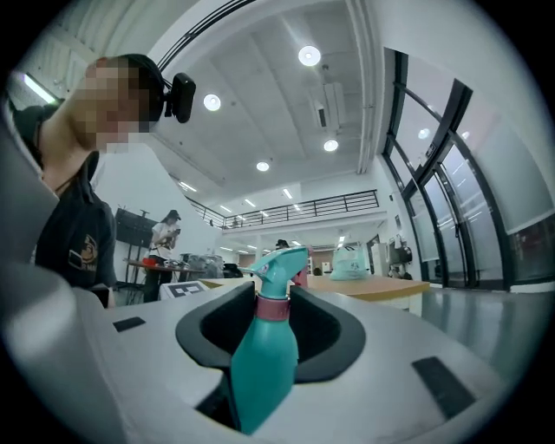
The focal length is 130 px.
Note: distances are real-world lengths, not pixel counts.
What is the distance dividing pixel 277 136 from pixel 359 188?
352.4 centimetres

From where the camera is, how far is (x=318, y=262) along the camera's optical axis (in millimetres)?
5773

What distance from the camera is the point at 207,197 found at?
6.408m

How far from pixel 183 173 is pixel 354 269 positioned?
22.807 ft

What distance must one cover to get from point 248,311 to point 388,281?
27.56 inches

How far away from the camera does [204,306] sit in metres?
0.059

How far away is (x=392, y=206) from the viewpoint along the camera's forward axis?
3.132 metres

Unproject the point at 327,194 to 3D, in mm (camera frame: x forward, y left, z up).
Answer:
(4847, -2087, 986)

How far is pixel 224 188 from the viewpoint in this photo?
20.566ft

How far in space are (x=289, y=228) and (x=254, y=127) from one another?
3831 millimetres

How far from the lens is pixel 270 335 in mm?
84

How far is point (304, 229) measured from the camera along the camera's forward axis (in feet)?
16.007

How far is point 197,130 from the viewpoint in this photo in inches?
140.64

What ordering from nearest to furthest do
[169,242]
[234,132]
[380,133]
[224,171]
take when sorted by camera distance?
[169,242], [380,133], [234,132], [224,171]

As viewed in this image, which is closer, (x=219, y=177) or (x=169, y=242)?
(x=169, y=242)

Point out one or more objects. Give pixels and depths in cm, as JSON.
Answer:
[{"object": "pink collar", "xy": [272, 304], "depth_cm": 9.1}]

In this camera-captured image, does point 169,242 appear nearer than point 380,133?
Yes

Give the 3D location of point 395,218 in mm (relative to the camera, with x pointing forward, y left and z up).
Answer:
(2998, -3549, 53)
